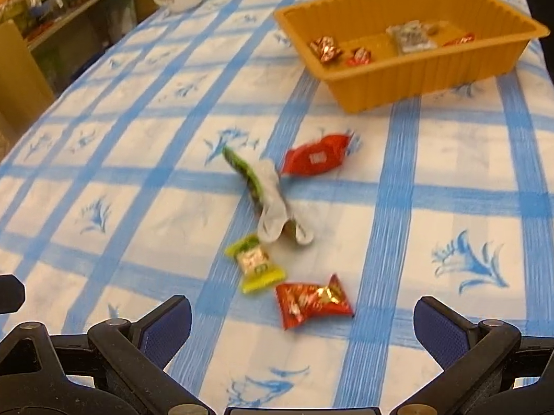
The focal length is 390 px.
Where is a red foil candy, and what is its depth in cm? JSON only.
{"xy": [314, 299], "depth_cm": 25.2}
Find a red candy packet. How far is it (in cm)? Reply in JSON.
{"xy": [316, 157], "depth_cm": 33.5}
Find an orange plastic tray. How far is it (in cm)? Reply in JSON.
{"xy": [356, 92], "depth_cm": 37.0}
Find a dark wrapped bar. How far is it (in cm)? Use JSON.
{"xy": [413, 37], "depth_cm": 44.2}
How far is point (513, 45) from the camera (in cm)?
35.7
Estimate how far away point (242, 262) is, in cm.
29.1
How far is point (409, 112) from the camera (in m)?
0.38
